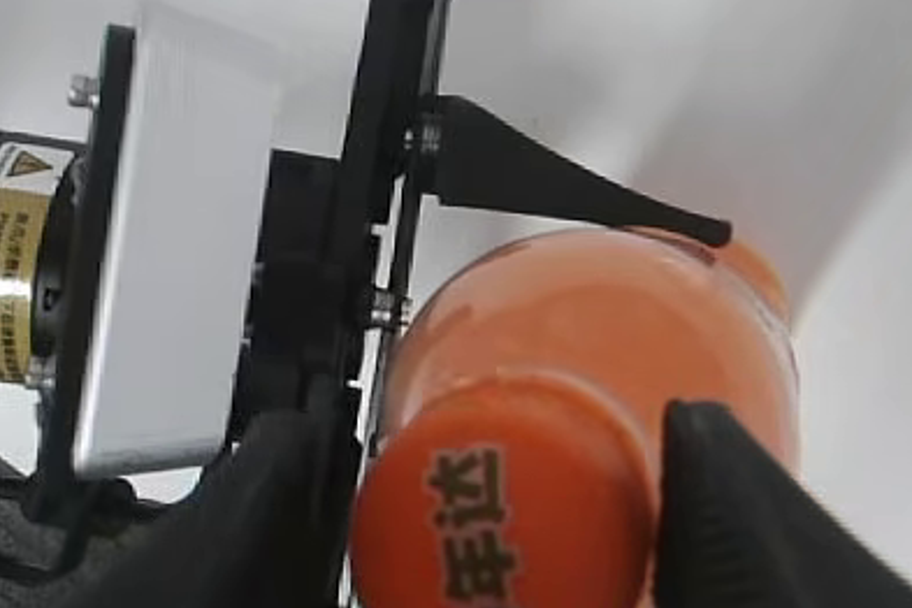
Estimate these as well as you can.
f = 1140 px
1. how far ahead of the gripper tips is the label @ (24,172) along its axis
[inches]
Around 5.1 in to go.
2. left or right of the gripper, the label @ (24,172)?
From what I can see, left.
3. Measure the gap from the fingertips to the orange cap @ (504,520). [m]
Around 0.014 m to the orange cap @ (504,520).
